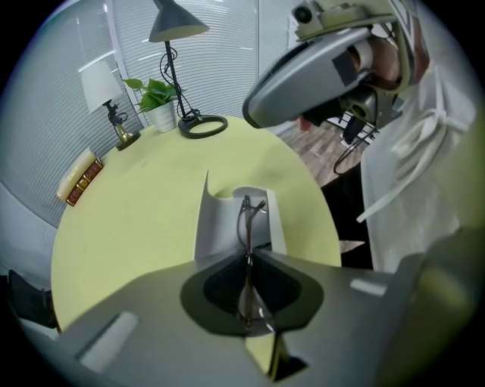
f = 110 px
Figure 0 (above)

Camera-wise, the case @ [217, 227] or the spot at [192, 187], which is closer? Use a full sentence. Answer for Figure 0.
Checking the case @ [217, 227] against the spot at [192, 187], the one with less depth is the case @ [217, 227].
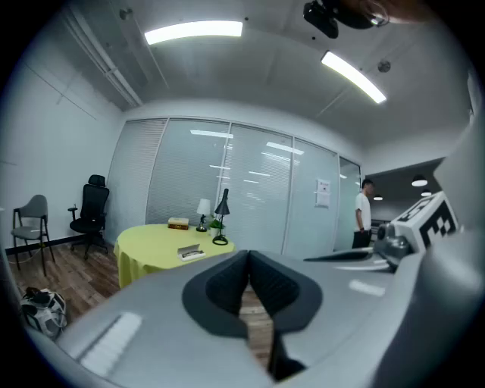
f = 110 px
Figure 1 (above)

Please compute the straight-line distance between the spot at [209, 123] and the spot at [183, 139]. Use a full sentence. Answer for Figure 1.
A string stretched from the spot at [209, 123] to the spot at [183, 139] would measure 19.6 in.
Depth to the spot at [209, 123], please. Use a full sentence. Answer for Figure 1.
The spot at [209, 123] has a depth from the camera of 65.7 in.
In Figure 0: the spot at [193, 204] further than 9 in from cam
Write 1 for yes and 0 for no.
0
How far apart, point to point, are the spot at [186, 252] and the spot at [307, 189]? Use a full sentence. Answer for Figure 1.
Taking depth into account, the spot at [186, 252] and the spot at [307, 189] are 74.6 in apart.
